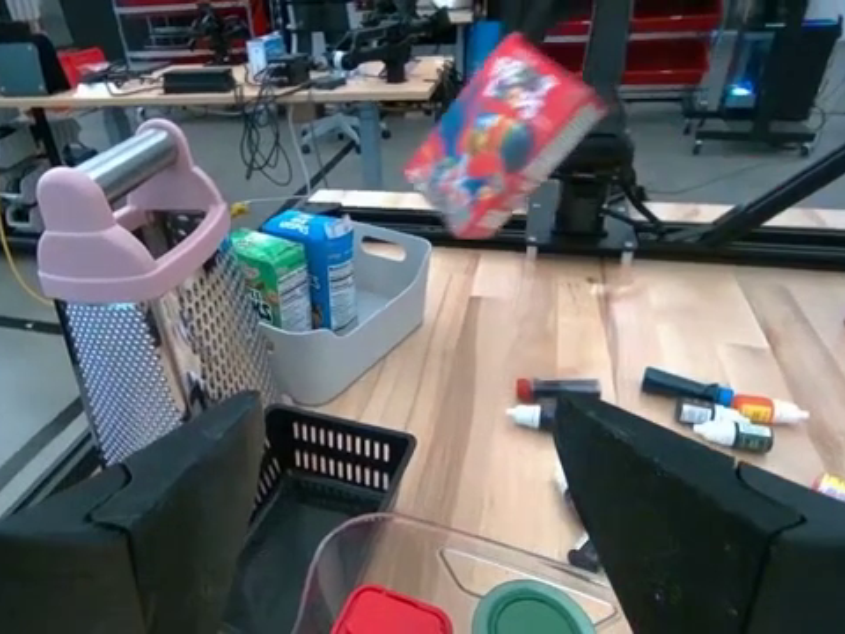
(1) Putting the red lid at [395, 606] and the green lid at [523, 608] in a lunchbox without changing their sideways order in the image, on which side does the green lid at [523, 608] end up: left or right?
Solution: right
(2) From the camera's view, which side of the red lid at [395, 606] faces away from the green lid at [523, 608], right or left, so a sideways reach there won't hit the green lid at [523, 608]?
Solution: left
